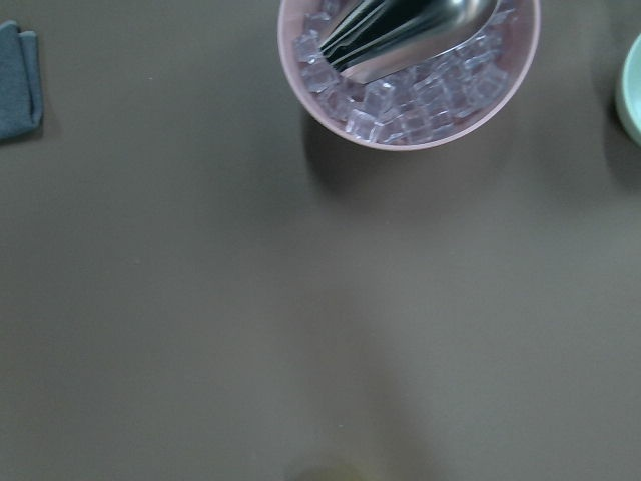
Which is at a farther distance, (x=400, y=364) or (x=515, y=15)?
(x=400, y=364)

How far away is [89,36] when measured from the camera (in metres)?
0.505

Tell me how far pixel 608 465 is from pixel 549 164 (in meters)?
0.280

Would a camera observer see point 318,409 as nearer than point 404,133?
No

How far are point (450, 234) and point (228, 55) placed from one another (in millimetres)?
291

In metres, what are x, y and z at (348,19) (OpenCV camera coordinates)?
(0.022, -0.180, 0.380)

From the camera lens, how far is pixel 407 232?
0.451 metres

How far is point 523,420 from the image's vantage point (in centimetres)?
43.1

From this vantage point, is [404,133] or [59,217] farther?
[59,217]

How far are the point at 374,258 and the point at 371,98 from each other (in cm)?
15.0

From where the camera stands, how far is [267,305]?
1.537ft

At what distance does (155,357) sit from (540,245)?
399 millimetres

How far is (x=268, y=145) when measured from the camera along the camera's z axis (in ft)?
1.552

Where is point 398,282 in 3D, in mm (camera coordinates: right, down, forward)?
(74, 42, 451)

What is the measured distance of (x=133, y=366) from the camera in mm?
487

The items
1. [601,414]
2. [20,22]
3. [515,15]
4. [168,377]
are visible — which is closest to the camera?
[515,15]

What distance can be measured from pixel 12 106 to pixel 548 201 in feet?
1.854

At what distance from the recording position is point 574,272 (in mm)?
429

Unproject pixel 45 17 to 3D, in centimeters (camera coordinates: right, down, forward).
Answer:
(-30.8, -24.7, 51.4)

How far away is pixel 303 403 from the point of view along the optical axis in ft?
1.511

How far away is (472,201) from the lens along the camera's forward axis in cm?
44.3

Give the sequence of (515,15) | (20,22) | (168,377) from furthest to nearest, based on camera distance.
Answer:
(20,22), (168,377), (515,15)

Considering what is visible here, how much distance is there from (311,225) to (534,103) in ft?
0.793
